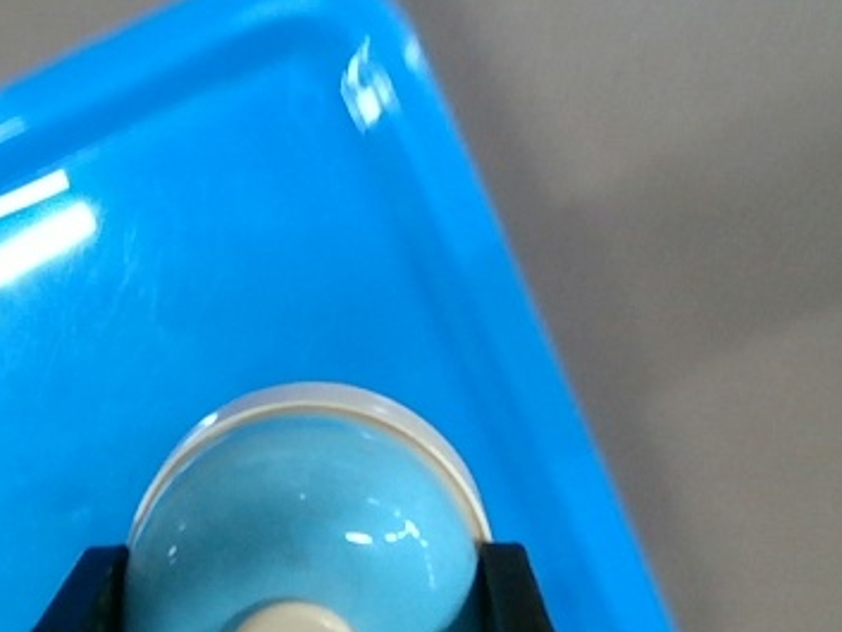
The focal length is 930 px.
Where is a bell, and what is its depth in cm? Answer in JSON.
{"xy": [304, 628], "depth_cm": 12.3}
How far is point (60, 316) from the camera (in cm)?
29.8
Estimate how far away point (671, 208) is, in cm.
28.3
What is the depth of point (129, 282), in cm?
29.4
